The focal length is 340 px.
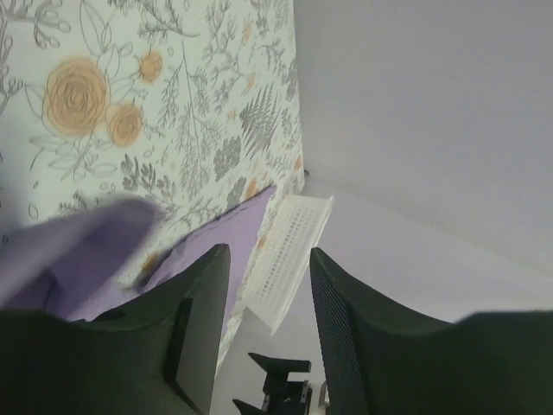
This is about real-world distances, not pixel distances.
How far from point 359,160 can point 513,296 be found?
0.614 meters

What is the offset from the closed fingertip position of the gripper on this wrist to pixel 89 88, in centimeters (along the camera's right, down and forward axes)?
(-9.1, -8.0, 2.3)

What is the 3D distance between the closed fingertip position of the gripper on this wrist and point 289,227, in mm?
639

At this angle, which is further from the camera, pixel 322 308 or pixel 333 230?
pixel 333 230

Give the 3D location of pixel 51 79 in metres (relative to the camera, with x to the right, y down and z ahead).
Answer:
(-0.099, -0.059, 0.151)

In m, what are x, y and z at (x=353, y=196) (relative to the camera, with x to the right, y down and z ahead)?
(0.260, -0.043, 1.048)

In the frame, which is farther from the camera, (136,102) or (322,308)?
(136,102)

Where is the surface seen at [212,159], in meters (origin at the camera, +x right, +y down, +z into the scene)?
(-0.059, -0.052, 0.345)

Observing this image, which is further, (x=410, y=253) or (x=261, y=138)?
(x=410, y=253)

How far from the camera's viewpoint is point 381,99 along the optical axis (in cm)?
53.2

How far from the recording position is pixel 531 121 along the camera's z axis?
43.7 centimetres

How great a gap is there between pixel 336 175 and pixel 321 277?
2.823 ft

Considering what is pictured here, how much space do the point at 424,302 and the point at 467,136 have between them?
0.596 metres

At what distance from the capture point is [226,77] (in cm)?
30.3

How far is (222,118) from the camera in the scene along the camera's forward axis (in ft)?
1.077

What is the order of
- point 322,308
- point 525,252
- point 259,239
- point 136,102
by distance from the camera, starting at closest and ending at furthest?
point 322,308 < point 136,102 < point 259,239 < point 525,252

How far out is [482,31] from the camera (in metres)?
0.349

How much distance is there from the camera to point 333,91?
565 mm

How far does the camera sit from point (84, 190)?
0.197 meters

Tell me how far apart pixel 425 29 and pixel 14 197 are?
41.7 centimetres

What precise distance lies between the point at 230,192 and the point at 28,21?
1.024ft

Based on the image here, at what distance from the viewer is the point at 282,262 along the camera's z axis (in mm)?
772

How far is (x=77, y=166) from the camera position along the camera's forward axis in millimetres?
185

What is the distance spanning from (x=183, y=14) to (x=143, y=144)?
88mm

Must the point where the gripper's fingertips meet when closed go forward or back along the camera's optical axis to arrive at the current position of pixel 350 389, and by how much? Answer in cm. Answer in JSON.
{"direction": "back", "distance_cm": 7.5}

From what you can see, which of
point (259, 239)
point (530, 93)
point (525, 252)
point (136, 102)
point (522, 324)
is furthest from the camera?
point (525, 252)

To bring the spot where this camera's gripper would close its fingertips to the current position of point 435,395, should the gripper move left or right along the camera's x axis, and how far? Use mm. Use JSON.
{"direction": "right", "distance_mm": 23}
